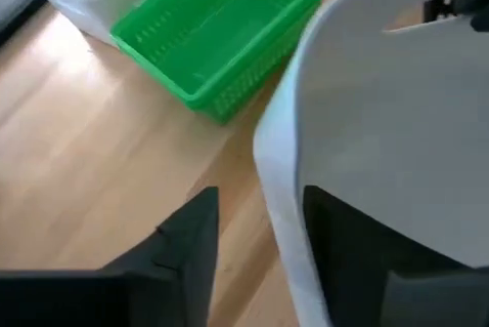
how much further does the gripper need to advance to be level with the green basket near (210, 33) 26.4 centimeters
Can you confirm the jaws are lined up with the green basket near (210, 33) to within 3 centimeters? no
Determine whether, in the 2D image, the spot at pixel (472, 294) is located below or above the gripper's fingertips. below
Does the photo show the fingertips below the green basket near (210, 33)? yes
